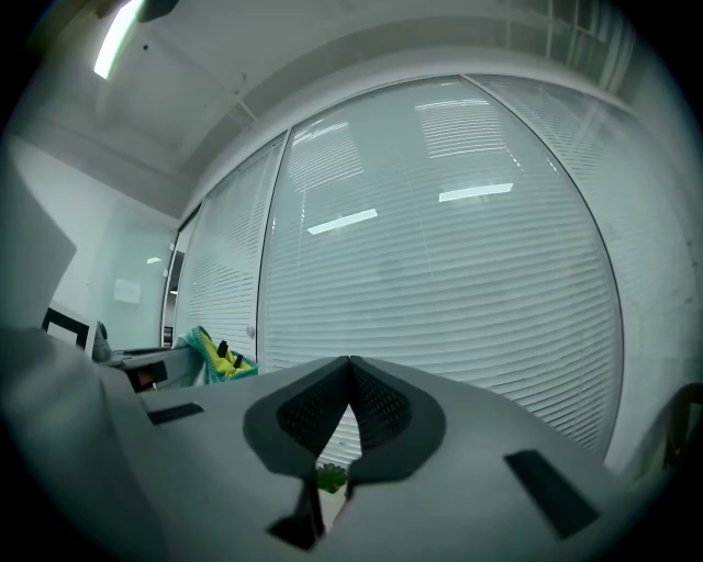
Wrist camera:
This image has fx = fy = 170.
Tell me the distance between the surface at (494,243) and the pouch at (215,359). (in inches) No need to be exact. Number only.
21
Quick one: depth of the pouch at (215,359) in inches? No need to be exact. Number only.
6
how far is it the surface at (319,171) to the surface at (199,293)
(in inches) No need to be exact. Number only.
38
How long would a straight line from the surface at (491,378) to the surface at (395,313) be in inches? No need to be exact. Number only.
10
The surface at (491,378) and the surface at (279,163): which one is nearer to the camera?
surface at (491,378)
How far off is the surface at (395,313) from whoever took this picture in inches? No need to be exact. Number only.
15
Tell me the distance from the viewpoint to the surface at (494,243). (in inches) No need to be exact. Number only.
12
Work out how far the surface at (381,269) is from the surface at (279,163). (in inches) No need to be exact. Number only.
31
